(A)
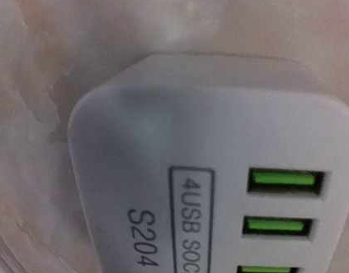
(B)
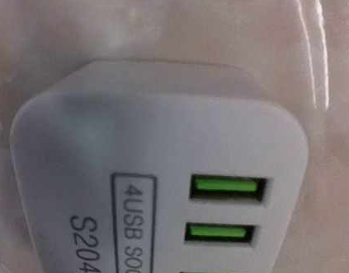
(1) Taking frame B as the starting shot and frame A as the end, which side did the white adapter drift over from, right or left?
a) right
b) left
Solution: b
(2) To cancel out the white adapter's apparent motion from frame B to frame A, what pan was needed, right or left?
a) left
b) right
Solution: b
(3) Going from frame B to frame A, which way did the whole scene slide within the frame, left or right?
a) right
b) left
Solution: a
